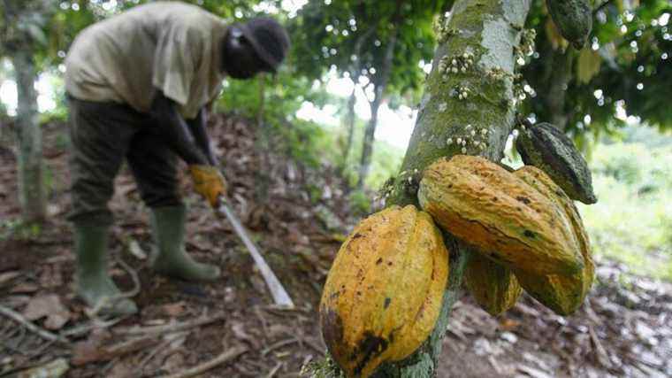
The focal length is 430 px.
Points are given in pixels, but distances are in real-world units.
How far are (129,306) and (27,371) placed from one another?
1.65ft

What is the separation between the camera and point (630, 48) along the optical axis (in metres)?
2.38

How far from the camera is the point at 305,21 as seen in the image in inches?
129

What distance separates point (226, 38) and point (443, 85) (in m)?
1.83

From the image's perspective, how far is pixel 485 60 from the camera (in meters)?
0.77

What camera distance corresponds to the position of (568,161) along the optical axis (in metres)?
0.74

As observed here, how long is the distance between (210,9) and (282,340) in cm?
267

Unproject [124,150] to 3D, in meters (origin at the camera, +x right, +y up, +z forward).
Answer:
(-1.14, 0.21, 2.33)

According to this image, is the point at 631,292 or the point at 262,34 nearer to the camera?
the point at 262,34

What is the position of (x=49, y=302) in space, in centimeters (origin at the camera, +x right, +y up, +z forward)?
(-145, -58, 220)

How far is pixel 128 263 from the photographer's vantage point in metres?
2.68

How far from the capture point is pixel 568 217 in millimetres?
666

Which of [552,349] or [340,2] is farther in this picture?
[340,2]

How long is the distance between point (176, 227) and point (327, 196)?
1.53 meters

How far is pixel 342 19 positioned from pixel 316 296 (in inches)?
80.8

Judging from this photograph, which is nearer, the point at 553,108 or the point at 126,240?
the point at 553,108

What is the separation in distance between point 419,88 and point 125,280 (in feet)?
9.46

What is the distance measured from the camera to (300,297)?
239 cm

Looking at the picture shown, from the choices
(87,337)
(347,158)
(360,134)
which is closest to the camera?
(87,337)

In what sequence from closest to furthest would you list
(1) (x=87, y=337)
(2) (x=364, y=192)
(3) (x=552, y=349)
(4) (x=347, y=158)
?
(1) (x=87, y=337)
(3) (x=552, y=349)
(2) (x=364, y=192)
(4) (x=347, y=158)

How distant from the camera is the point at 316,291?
8.10 ft

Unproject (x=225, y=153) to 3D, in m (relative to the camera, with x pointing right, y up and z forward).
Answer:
(-1.10, 0.35, 4.30)

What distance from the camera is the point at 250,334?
2041 mm
